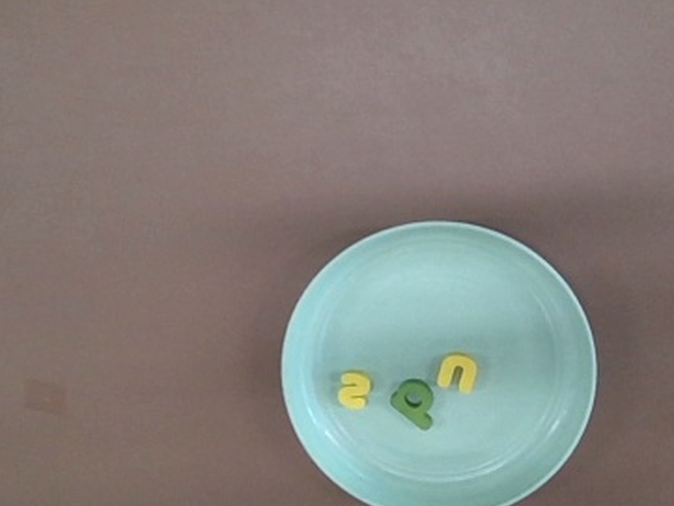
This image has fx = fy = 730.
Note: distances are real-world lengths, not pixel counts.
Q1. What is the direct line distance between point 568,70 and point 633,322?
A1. About 16.4 cm.

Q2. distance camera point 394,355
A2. About 47.5 cm.

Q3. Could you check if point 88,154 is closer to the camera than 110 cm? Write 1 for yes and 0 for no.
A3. 1

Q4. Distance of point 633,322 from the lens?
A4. About 44.9 cm.

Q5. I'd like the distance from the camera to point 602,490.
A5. About 47.0 cm.

